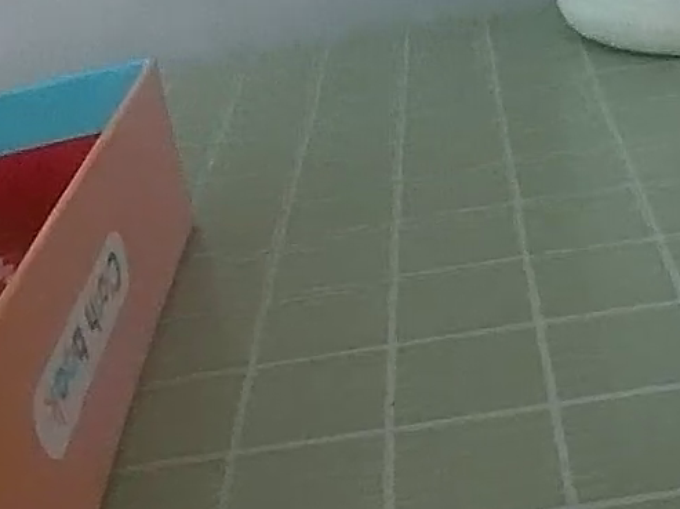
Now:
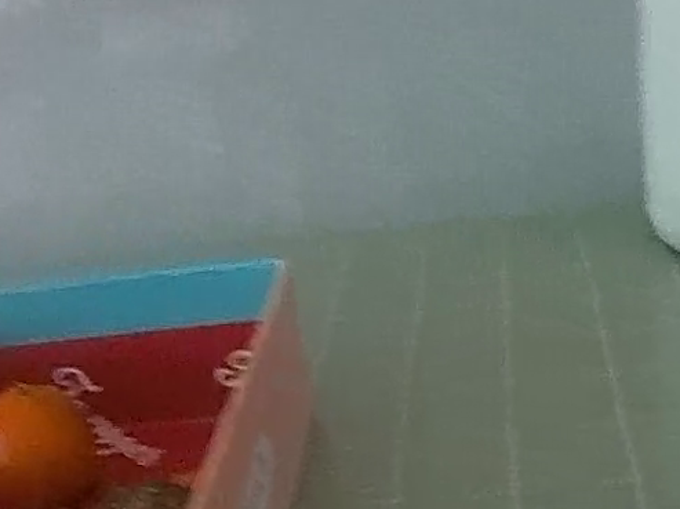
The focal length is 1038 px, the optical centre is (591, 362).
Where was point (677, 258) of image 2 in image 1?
[589, 47]
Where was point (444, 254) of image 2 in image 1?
[346, 61]
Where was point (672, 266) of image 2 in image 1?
[583, 56]
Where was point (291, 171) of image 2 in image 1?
out of view
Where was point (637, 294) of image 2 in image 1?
[544, 83]
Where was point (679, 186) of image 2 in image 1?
out of view
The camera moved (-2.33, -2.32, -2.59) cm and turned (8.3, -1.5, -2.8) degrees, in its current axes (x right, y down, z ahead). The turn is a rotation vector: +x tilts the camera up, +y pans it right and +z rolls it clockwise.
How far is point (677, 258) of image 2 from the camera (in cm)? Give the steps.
Same point in image 1: (589, 47)
Lens distortion: too large to triangulate
Depth by eye ≈ 46.1 cm
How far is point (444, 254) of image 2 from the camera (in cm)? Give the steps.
Same point in image 1: (346, 61)
Lens distortion: too large to triangulate
Depth by eye ≈ 48.2 cm
